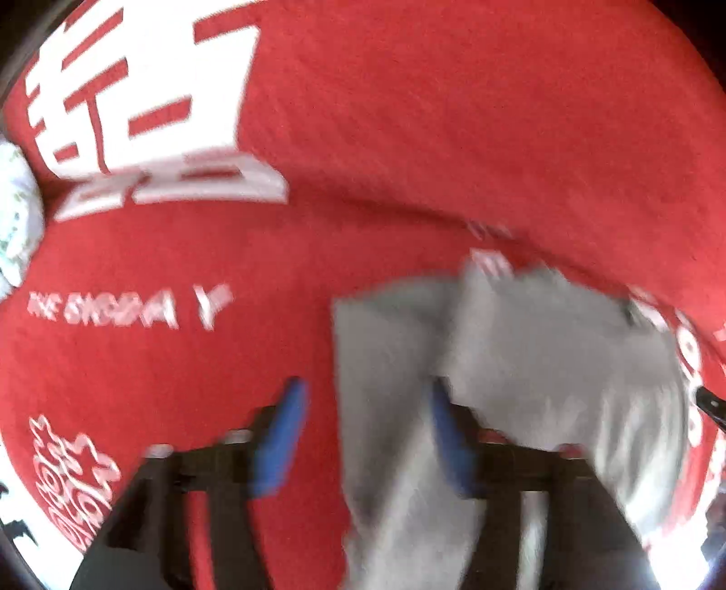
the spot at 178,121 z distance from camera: 111 millimetres.
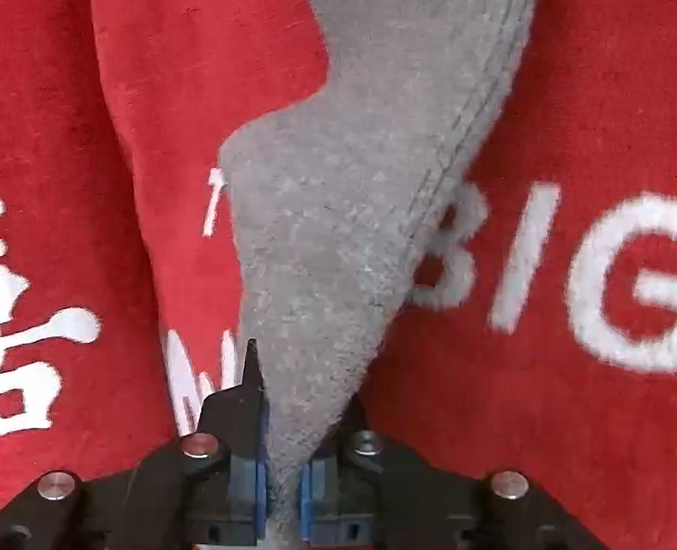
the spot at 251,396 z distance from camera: 99 millimetres.
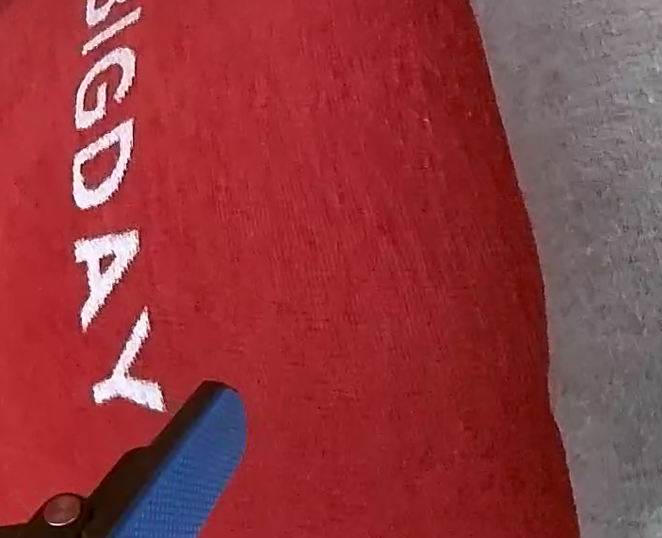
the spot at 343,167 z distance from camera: 182 millimetres.
